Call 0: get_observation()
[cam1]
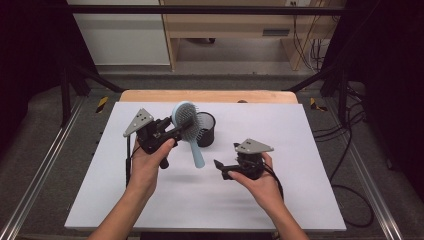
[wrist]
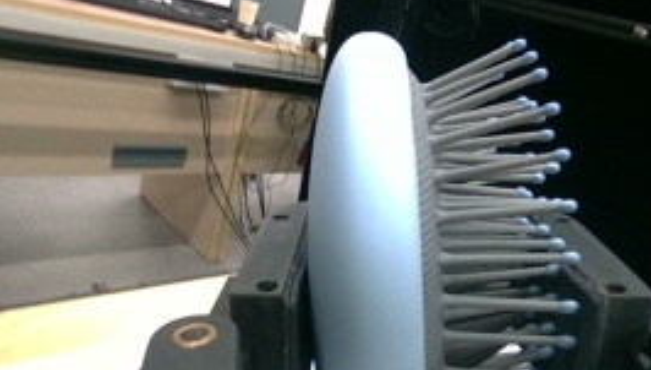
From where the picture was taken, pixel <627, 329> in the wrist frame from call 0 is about 7.4 centimeters away.
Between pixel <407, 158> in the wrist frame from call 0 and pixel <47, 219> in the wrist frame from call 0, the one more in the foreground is pixel <407, 158> in the wrist frame from call 0.
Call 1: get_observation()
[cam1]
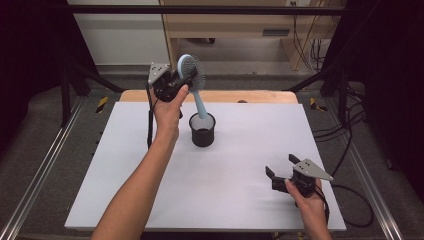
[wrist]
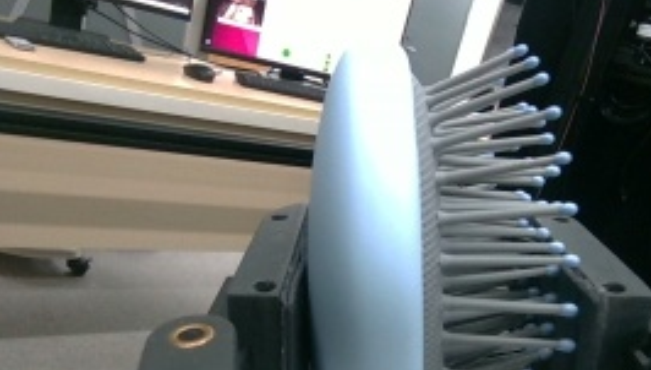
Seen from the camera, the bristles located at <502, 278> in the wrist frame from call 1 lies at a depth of 8.8 centimeters.
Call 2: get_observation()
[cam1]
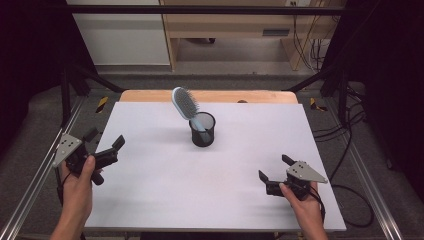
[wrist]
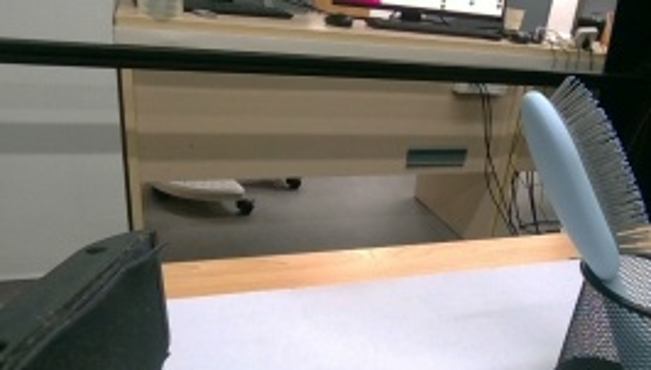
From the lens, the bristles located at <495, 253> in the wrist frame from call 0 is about 8.7 centimeters away.
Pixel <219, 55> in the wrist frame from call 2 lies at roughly 107.5 centimeters from the camera.
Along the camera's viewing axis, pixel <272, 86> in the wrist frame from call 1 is 149.2 centimeters out.
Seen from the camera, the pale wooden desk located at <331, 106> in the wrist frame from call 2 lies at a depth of 152.1 centimeters.
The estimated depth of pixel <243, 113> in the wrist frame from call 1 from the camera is 125.1 centimeters.
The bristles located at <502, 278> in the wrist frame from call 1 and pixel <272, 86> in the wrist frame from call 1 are 144.3 centimeters apart.
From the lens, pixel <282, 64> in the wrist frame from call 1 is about 163.9 centimeters away.
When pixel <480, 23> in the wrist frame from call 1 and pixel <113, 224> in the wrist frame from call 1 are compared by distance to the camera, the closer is pixel <113, 224> in the wrist frame from call 1.
